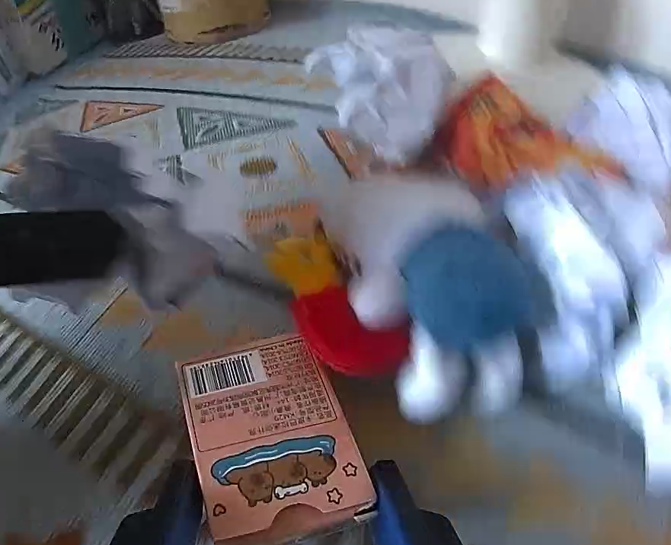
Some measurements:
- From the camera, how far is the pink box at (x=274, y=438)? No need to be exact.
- 10 cm.
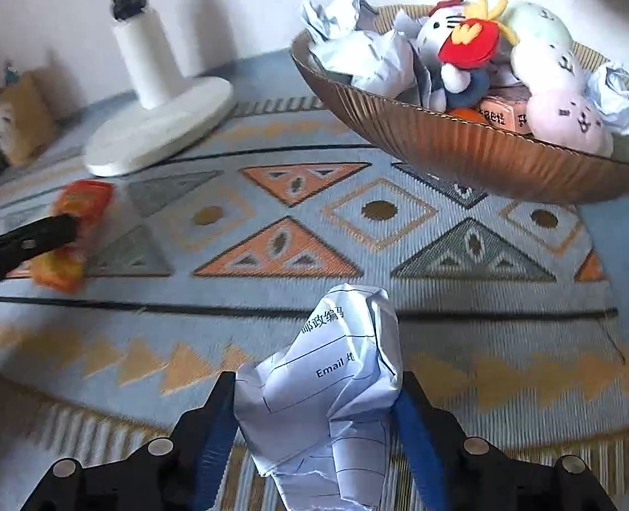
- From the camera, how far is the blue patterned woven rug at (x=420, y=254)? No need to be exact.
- 17 cm.
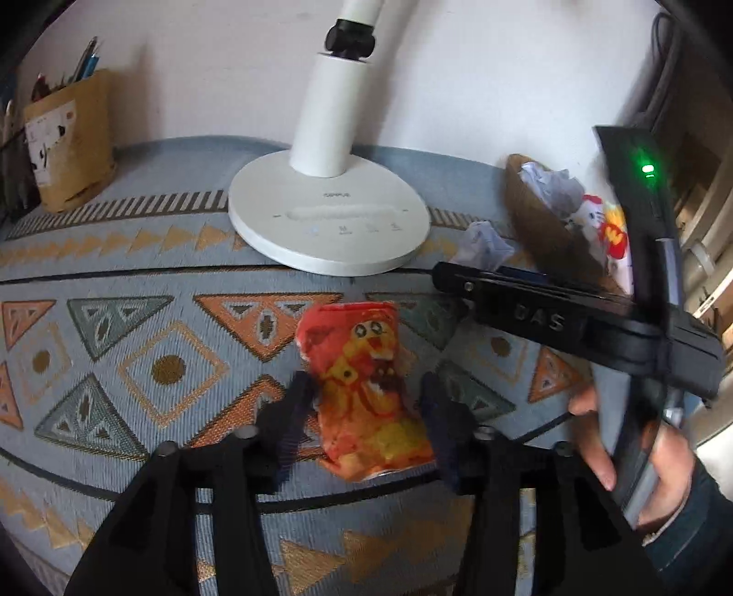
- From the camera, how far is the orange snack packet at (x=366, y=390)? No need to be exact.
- 11 cm.
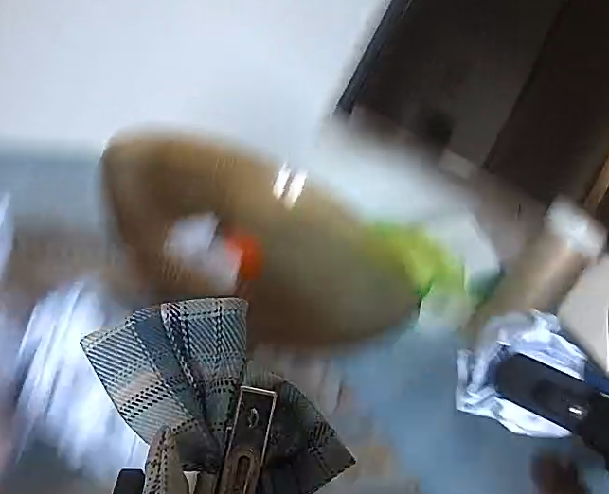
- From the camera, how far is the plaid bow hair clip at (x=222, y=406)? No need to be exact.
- 12 cm.
